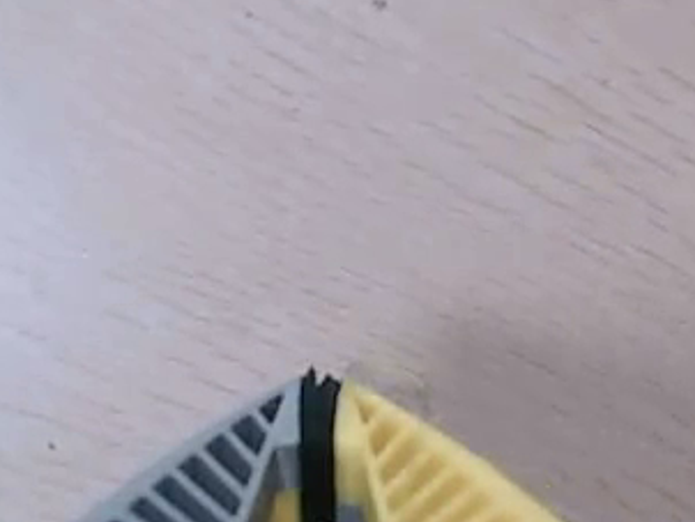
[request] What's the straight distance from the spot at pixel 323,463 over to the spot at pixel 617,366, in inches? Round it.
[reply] They're about 2 in apart.
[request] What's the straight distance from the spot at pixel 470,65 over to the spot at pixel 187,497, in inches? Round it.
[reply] They're about 3 in apart.
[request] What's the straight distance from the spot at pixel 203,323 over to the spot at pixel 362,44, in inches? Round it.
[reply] They're about 2 in apart.
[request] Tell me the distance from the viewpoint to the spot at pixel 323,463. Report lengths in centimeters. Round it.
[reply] Maybe 12 cm.
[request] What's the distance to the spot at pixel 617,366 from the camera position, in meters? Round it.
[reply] Around 0.15 m.
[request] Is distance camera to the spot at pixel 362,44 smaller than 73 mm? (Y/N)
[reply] N.
